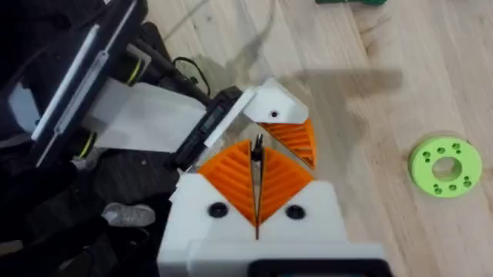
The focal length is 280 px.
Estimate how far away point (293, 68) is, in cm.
43.4
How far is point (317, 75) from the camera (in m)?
0.429
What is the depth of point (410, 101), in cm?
41.0
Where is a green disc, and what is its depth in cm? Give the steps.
Pixel: (449, 183)
Endpoints: (445, 136), (445, 197)
Size in the image = 197 − 136 = 61 px
True size ≈ 8.9 cm
Depth = focal length × true size ÷ size in the image = 280 × 8.9 ÷ 61 = 40.9 cm
